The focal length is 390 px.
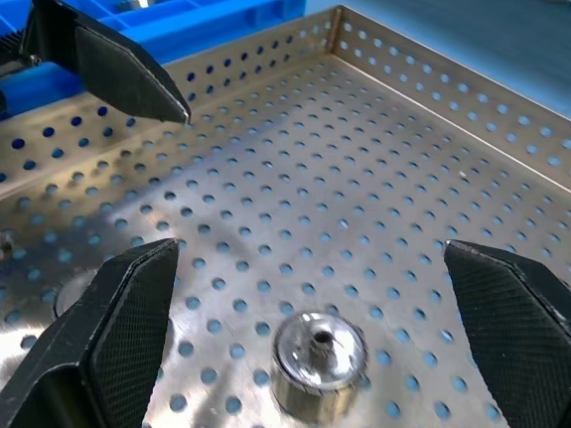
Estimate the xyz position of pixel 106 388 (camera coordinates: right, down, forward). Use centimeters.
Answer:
(-2.9, 2.8, 6.0)

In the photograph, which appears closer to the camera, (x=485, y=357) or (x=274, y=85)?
(x=485, y=357)

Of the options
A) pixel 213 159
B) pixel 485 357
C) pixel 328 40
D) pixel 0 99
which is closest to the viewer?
pixel 485 357

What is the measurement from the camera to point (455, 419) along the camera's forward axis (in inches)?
6.31

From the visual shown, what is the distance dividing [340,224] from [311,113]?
0.330 feet

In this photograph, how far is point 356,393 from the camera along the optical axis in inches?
6.34

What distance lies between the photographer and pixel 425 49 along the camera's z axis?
0.951 ft

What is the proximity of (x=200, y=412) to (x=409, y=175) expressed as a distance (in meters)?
0.186

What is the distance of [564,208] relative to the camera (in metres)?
0.255

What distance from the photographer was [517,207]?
249 mm

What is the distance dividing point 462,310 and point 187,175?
17.1 centimetres

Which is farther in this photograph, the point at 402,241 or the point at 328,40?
the point at 328,40

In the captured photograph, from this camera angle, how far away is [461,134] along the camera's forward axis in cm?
29.3

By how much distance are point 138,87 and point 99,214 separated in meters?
0.089

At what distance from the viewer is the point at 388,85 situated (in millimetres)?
321

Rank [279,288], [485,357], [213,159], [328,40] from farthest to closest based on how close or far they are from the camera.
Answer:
[328,40]
[213,159]
[279,288]
[485,357]

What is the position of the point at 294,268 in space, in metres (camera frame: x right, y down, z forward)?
(0.004, 0.028, 0.196)

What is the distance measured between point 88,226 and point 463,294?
17.5 cm

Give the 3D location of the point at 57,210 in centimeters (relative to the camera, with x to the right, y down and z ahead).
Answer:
(-12.0, -0.2, 19.8)

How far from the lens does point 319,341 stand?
150mm

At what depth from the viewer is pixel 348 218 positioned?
22.3cm

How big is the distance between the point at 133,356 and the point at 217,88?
230 mm

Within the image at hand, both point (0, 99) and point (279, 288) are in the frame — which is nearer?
point (0, 99)
